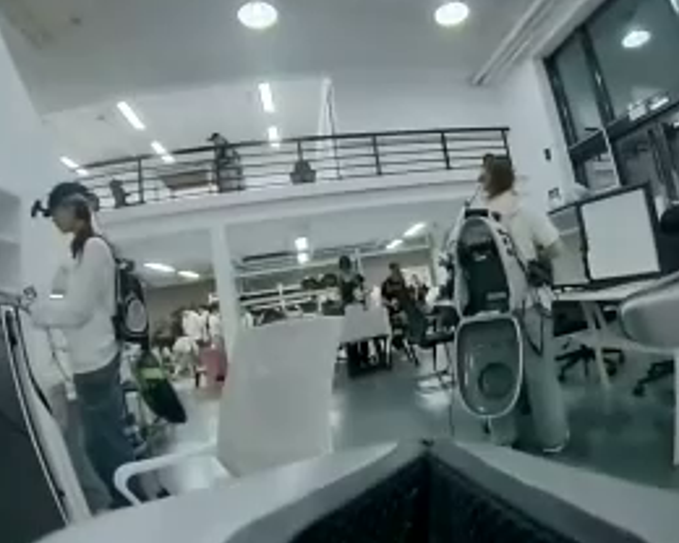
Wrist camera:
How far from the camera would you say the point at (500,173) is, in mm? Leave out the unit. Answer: 1674
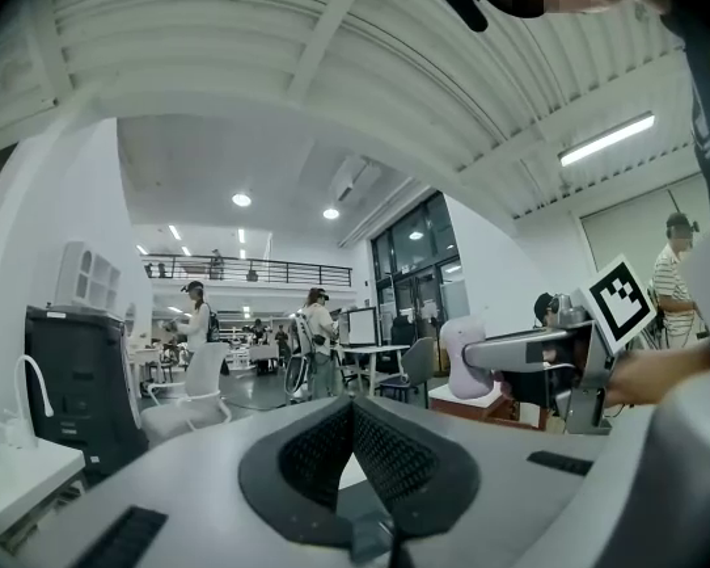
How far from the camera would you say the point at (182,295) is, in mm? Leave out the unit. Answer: 4358
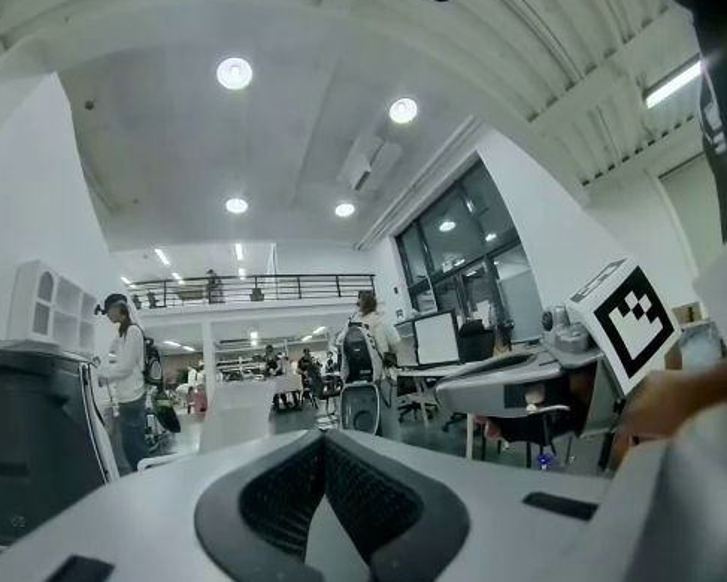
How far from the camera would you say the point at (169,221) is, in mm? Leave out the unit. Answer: 4406
